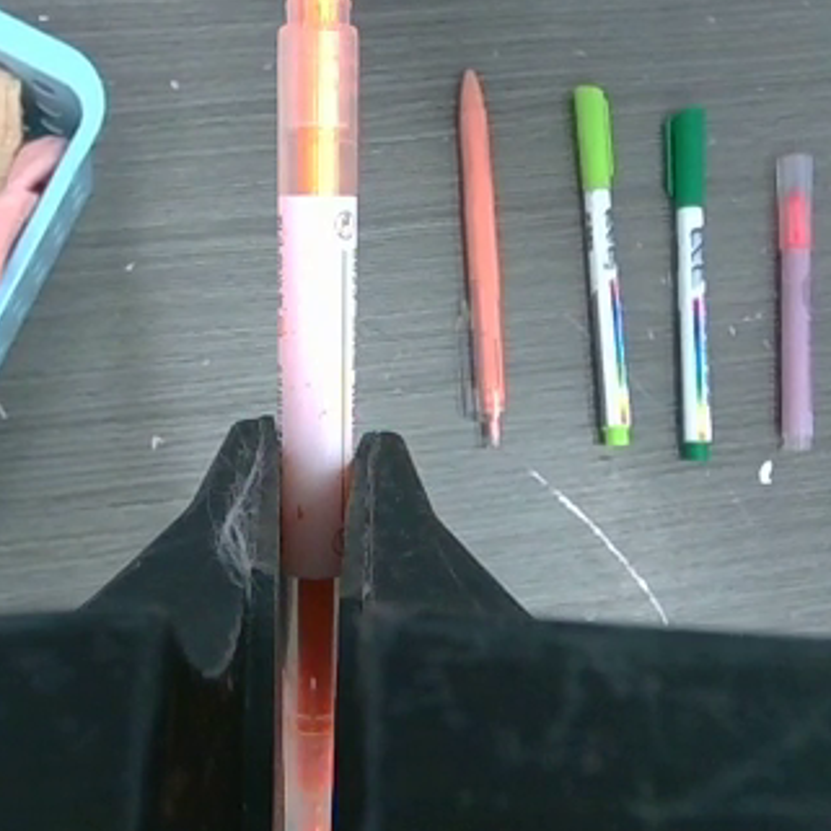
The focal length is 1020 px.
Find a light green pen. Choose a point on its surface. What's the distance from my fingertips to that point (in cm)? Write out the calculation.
Where the fingertips would meet: at (304, 441), depth ≈ 14.9 cm
Light green pen: at (596, 164), depth ≈ 39.6 cm
Ahead = object depth - fingertip depth = 39.6 - 14.9 = 24.7 cm
Right of the fingertips ≈ 11.0 cm
Down from the fingertips ≈ -8.0 cm
Total distance = √(ahead² + right² + down²) = √(24.7² + 11.0² + (-8.0)²) = 28.2 cm
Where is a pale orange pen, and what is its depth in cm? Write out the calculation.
Location: (482, 242)
Opposite edges: (470, 70), (495, 442)
Size in pixels = √((495 - 470)² + (442 - 70)²) = 373 px
Physical size ≈ 14.4 cm
Depth = focal length · physical size / size in pixels = 1020 · 14.4 / 373 = 39.4 cm
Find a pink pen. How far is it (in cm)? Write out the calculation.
Location: (793, 166)
Opposite edges: (794, 154), (794, 449)
Size in pixels = 449 - 154 = 295 px
Physical size ≈ 11.8 cm
Depth = focal length · physical size / size in pixels = 1020 · 11.8 / 295 = 40.8 cm
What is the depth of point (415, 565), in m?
0.093
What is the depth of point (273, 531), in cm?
10.2
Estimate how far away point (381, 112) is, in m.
0.398
